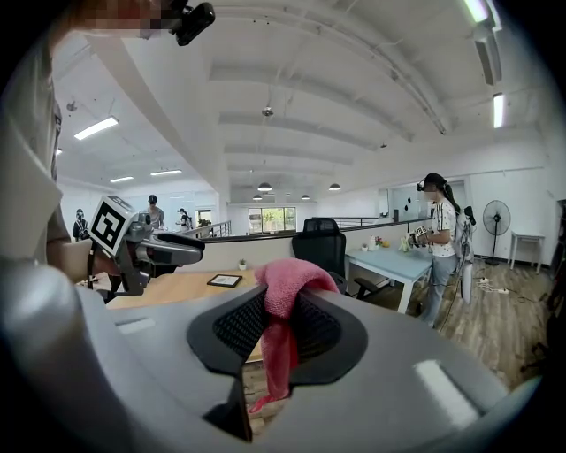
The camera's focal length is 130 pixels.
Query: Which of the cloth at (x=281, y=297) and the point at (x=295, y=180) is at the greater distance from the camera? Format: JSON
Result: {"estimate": "point at (x=295, y=180)"}
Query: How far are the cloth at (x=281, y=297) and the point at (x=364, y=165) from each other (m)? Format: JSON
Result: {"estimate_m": 6.4}
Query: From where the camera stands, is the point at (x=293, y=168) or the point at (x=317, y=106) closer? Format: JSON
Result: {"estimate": "point at (x=317, y=106)"}
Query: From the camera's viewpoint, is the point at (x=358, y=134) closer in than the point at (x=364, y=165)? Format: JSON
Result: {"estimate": true}
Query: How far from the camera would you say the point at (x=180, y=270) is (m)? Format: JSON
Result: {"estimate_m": 0.9}
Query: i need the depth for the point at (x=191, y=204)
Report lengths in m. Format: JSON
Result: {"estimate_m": 4.6}
